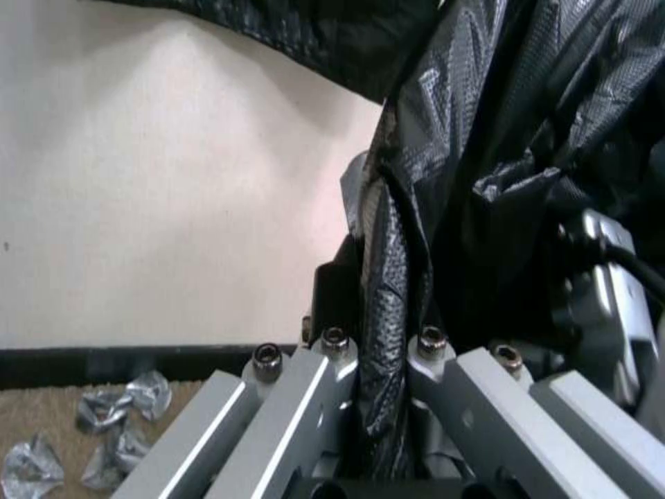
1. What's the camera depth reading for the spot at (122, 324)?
about 43.5 cm
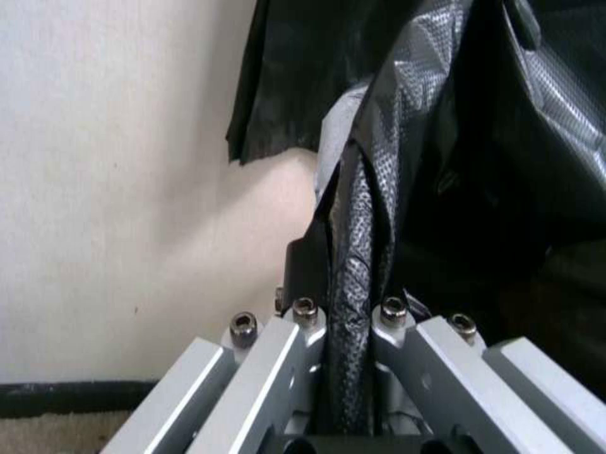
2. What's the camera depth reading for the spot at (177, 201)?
about 33.2 cm
